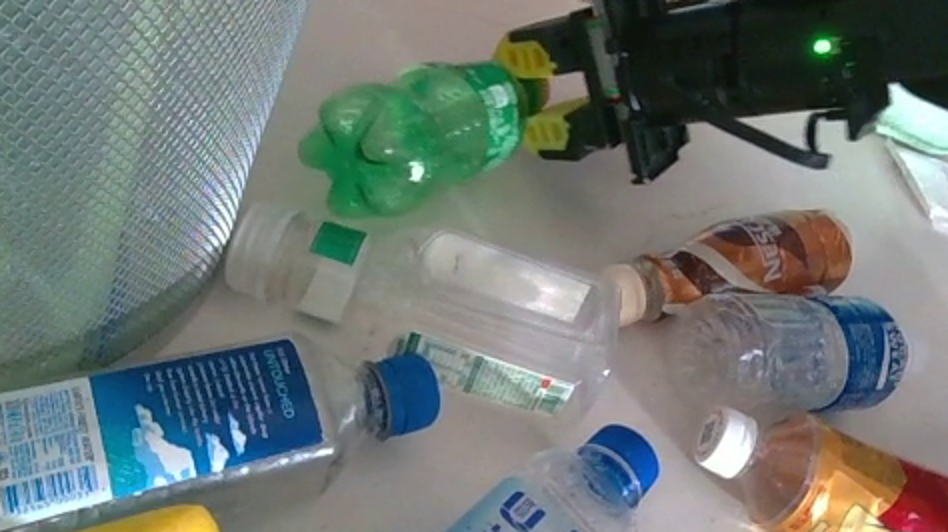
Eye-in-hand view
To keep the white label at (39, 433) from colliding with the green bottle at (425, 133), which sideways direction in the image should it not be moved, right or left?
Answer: right
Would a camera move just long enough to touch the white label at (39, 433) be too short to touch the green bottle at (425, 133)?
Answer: yes
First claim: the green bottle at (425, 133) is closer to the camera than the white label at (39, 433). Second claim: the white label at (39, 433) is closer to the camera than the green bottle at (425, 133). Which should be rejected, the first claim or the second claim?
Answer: the first claim
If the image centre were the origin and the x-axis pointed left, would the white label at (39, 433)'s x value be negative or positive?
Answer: positive
